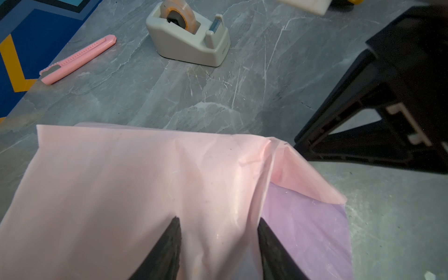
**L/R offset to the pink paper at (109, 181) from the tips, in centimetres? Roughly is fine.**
Left: 8cm

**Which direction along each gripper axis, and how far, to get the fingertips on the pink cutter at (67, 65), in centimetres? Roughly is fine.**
Left: 26cm, then up: 7cm, then forward: 24cm

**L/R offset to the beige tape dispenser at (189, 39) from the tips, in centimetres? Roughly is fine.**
Left: 4cm

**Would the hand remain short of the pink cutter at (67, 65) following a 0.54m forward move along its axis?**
No

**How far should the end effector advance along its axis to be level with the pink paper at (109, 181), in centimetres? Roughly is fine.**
Approx. 3cm

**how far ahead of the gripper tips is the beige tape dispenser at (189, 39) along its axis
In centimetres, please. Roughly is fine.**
Approx. 19cm

